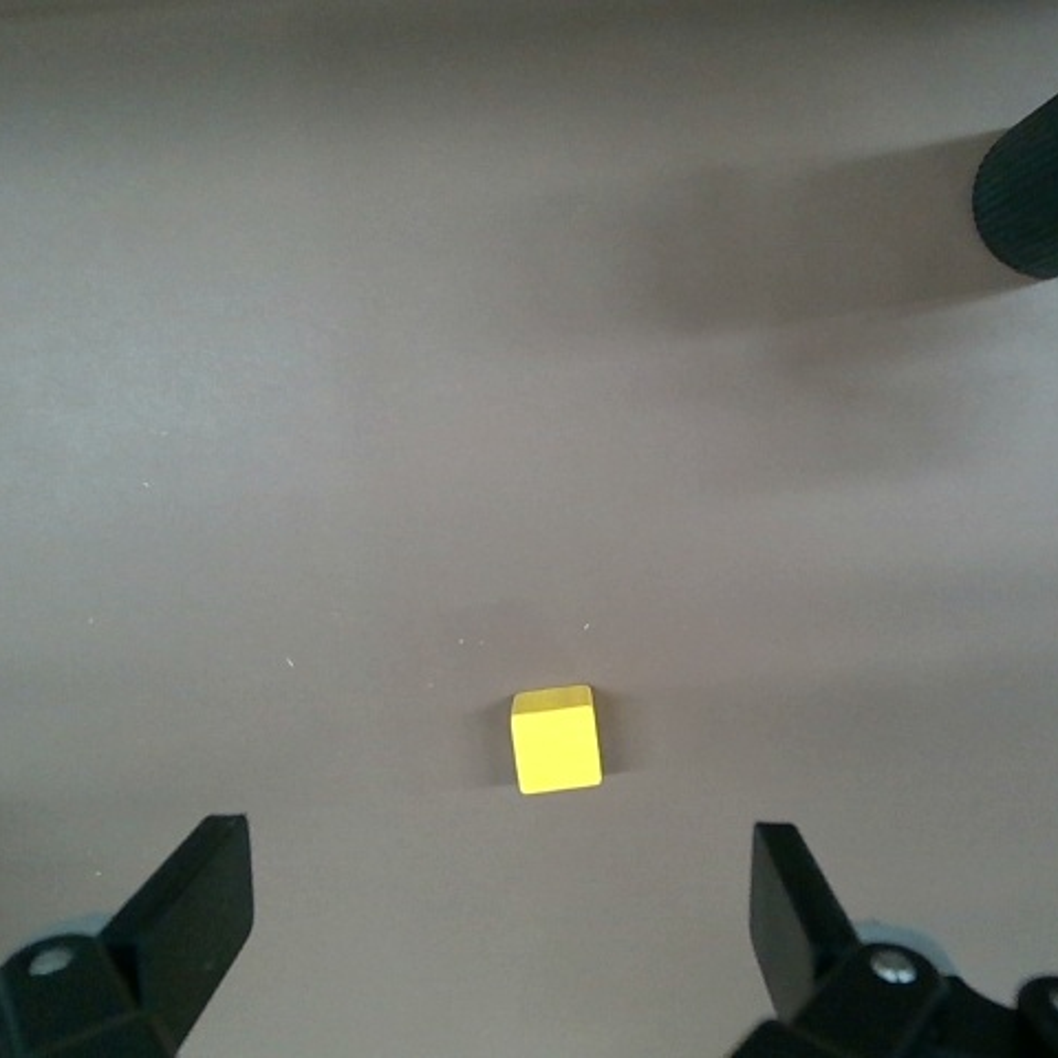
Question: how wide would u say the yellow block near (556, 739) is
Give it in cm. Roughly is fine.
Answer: I'd estimate 5 cm.

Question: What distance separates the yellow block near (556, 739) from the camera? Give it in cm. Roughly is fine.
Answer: It's roughly 50 cm from the lens.

